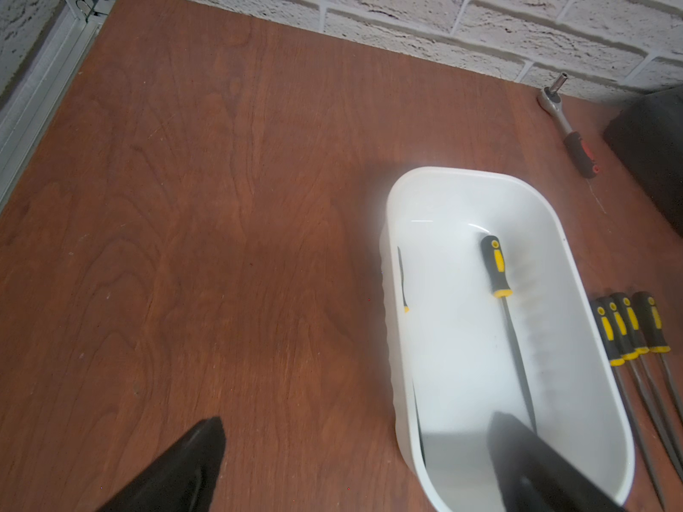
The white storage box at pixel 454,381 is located 18.8 cm from the end effector's fingertips.
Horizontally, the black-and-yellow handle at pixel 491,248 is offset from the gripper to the right.
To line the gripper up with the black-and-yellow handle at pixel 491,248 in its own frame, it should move 13.6 cm right and 3.9 cm down.
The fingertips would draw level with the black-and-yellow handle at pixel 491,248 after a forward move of 21.1 cm.
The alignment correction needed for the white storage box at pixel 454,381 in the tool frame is 8.3 cm right and 11.9 cm down.
